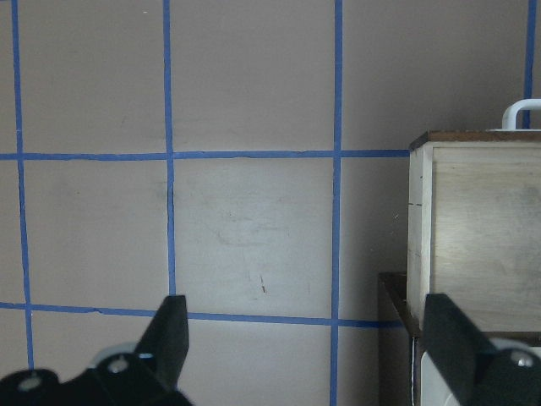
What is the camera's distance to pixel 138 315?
23.46 inches

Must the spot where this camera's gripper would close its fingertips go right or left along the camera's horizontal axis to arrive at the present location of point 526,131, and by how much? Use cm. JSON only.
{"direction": "right", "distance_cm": 20.2}

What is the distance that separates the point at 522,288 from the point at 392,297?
0.13 meters

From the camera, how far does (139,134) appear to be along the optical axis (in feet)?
1.88

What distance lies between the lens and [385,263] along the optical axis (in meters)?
0.54

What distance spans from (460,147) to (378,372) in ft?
1.12

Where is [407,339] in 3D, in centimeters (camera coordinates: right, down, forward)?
(11.9, 12.6, 36.0)

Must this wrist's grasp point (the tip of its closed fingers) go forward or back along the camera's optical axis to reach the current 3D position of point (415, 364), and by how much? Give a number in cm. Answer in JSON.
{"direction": "forward", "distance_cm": 18.5}

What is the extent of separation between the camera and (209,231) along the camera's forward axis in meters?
0.57

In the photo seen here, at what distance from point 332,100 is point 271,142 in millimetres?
100

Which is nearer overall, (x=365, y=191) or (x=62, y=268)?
(x=365, y=191)

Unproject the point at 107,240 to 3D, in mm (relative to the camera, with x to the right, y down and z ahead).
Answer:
(-255, 58, 593)

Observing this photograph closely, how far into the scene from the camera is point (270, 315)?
22.43 inches

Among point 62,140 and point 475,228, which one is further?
point 62,140

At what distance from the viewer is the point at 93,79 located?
1.888 feet

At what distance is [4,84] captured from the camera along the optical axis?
0.59 m

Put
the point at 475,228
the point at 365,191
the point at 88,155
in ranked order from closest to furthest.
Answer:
the point at 475,228 < the point at 365,191 < the point at 88,155

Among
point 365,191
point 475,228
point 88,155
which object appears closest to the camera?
point 475,228

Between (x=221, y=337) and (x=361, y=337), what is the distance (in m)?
0.20

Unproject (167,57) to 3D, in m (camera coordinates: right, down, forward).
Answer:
(-0.155, -0.204, 0.559)

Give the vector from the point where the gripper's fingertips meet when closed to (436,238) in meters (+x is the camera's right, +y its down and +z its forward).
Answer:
(0.154, -0.001, 0.251)

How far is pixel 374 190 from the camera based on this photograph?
537 millimetres

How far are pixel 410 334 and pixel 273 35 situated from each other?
0.41 metres

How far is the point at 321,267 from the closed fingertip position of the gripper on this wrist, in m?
0.40

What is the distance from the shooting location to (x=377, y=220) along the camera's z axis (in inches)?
21.25

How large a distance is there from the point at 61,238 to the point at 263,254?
31.3cm

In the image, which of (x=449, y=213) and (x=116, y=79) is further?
(x=116, y=79)
